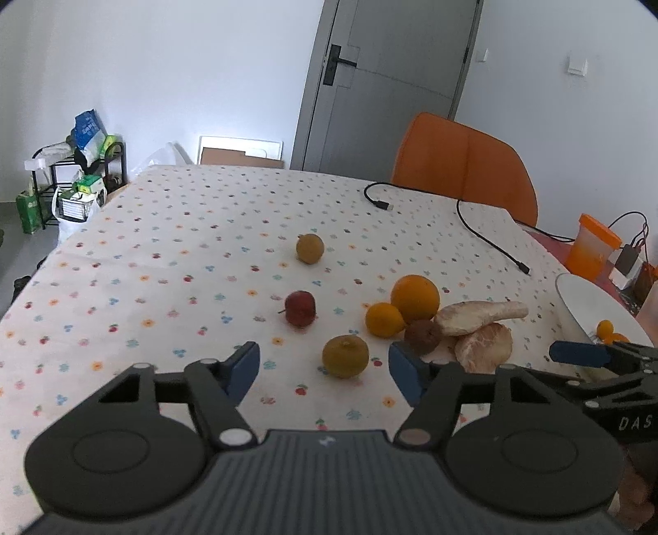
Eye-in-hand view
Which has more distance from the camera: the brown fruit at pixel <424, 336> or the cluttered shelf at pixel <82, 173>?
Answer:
The cluttered shelf
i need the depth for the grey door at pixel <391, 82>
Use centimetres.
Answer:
137.0 centimetres
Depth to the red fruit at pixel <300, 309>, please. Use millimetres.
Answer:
196 millimetres
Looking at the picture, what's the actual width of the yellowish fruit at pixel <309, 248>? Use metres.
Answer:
0.025 metres
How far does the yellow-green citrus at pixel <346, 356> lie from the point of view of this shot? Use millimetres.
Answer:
168 millimetres
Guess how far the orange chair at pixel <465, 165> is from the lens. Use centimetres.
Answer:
71.6 centimetres
